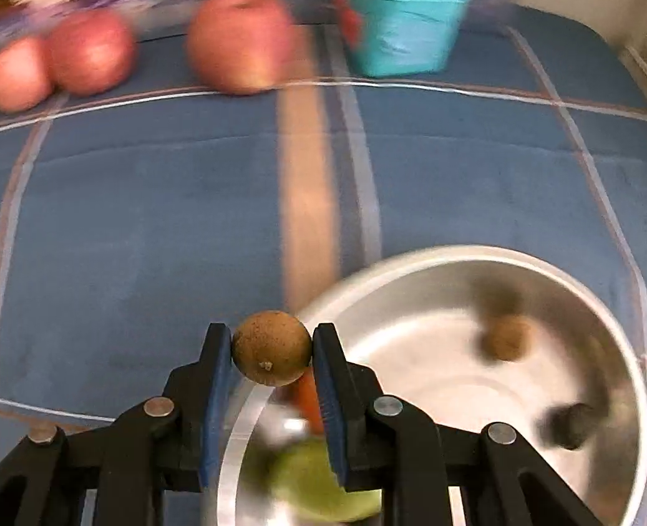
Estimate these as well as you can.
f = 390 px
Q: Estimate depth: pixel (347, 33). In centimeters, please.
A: Somewhere near 25.3 centimeters.
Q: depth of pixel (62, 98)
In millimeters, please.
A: Around 239 millimeters.
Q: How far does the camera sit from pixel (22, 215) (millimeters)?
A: That's 197 millimeters.
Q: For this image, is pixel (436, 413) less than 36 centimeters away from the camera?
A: Yes.
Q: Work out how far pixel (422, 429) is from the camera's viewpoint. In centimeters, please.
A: 7.4 centimeters.
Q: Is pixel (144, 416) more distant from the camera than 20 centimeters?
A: No.
